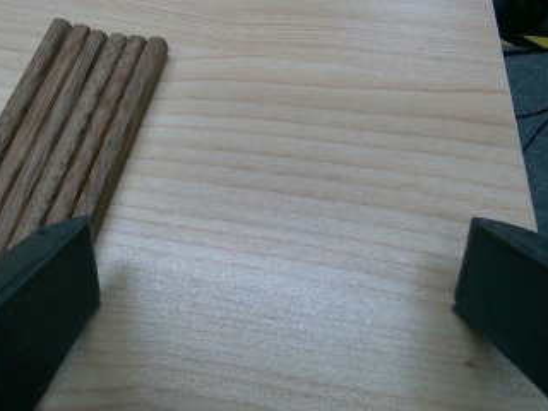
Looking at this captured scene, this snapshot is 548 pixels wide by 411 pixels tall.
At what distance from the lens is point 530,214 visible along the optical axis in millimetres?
114

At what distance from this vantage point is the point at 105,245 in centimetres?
10.0

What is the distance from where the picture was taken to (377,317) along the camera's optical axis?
0.097m

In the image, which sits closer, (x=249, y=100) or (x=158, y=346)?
(x=158, y=346)

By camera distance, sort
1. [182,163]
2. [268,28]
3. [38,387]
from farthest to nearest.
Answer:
[268,28] > [182,163] > [38,387]

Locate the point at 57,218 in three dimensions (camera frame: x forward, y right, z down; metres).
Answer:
(0.095, -0.059, 0.003)

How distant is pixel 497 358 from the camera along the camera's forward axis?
0.312 feet

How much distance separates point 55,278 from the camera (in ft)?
0.215

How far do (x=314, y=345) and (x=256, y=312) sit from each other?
16 millimetres

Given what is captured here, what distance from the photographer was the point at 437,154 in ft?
0.398

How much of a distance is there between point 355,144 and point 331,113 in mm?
14

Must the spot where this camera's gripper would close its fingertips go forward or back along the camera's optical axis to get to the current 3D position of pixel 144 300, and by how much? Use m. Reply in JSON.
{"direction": "back", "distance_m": 0.019}

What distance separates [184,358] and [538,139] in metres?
1.032

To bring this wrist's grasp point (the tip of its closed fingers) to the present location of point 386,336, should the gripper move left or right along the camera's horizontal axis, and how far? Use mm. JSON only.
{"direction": "right", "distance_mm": 29}

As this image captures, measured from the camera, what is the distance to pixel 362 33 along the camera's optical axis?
145mm

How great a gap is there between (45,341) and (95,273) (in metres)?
0.018

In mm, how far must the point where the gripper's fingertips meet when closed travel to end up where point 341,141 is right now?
38

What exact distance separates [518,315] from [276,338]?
0.167ft

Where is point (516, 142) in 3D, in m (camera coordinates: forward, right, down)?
(0.125, 0.077, -0.020)

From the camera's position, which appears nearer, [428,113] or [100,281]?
[100,281]

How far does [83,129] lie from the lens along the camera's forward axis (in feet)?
0.357

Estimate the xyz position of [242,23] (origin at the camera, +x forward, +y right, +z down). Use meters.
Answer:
(0.144, -0.013, -0.071)

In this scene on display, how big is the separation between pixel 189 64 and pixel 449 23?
0.335ft

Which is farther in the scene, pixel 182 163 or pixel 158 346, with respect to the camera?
pixel 182 163

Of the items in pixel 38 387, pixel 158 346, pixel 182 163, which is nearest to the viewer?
pixel 38 387

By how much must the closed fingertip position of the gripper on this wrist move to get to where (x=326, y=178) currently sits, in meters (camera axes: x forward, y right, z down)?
(0.002, 0.017, -0.017)

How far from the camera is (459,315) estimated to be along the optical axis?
3.90 inches
